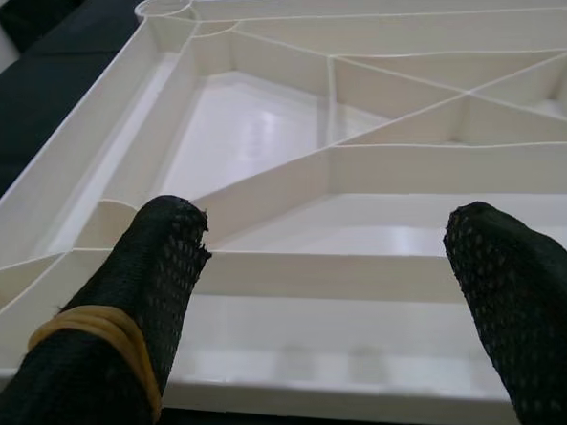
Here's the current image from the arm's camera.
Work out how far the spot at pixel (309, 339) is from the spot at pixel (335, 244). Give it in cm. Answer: Around 4.9 cm.
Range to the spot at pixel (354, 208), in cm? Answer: Around 20.9 cm.
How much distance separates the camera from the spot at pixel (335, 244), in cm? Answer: Around 19.3 cm.
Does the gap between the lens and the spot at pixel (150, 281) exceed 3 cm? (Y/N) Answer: Y.
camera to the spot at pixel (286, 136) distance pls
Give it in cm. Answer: Around 25.2 cm.
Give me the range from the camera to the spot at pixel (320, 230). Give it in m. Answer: Around 0.200 m.
